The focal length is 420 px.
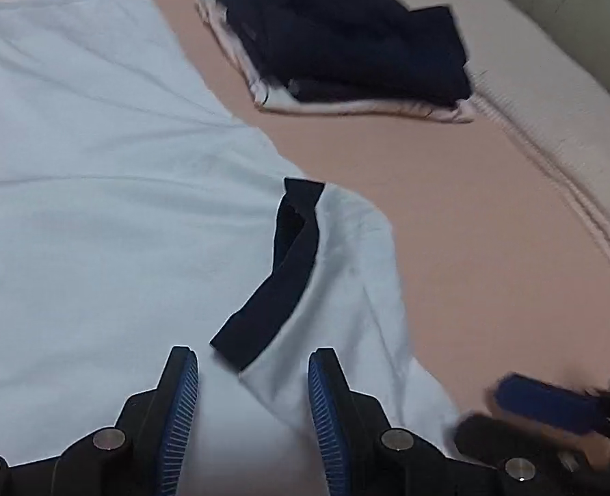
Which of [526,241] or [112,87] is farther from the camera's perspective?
[526,241]

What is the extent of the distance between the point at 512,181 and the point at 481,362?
0.704 ft

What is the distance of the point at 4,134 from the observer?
175mm

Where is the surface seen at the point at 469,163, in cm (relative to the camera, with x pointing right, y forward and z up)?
(14.6, 34.7, 7.3)

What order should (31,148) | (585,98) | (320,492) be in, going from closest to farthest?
(320,492), (31,148), (585,98)

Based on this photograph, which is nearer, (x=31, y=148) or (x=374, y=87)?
(x=31, y=148)

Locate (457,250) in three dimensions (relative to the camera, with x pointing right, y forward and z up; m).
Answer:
(0.101, 0.266, -0.001)

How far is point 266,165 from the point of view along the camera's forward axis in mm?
223

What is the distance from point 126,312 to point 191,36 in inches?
9.57

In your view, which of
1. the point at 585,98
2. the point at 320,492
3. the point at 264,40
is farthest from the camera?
the point at 585,98

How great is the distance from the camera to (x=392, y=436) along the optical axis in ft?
0.254

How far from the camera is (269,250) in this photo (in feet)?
0.640

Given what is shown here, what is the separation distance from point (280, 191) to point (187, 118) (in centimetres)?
7.5

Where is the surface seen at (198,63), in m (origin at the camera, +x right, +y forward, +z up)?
(-0.074, 0.277, 0.133)

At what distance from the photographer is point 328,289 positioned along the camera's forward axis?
0.570 ft

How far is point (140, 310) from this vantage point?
157 millimetres

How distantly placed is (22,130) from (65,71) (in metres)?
0.063

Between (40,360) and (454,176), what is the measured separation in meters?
0.306

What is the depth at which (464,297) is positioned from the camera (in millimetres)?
242

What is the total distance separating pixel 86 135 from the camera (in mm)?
196

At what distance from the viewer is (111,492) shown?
0.061 metres

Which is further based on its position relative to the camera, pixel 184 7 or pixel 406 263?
pixel 184 7

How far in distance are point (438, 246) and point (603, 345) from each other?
188 millimetres
